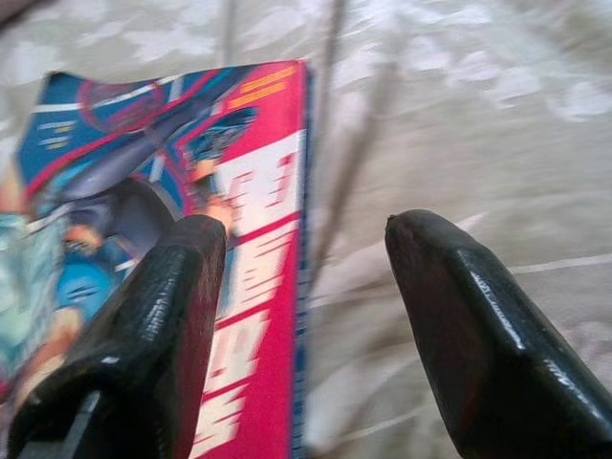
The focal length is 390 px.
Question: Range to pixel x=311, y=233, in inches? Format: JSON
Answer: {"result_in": 6.1}

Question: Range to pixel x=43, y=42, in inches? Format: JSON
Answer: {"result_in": 10.7}

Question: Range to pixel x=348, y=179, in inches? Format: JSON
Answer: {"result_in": 6.5}

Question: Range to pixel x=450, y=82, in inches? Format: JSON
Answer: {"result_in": 7.3}

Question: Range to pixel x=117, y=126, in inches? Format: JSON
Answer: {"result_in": 7.9}

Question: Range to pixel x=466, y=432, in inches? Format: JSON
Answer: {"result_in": 2.7}

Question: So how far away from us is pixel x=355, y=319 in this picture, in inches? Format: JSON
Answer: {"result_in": 5.3}

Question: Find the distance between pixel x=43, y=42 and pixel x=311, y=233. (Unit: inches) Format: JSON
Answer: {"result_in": 10.1}

